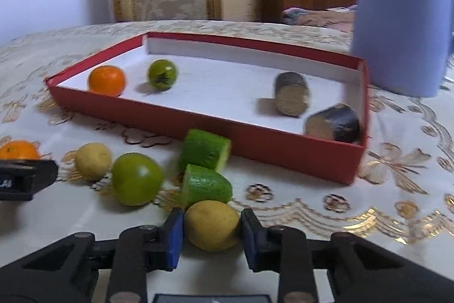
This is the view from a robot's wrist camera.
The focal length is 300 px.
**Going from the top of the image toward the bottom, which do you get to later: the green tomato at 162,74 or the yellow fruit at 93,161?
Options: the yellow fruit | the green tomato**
the yellow fruit

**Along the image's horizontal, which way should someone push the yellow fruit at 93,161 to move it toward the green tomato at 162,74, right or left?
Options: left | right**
right

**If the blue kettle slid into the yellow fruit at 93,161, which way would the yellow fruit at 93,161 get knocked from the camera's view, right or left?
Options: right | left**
left

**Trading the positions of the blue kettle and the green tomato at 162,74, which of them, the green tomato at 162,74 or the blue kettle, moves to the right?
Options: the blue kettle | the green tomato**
the green tomato

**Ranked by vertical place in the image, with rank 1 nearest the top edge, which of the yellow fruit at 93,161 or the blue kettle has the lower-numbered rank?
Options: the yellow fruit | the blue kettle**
the blue kettle

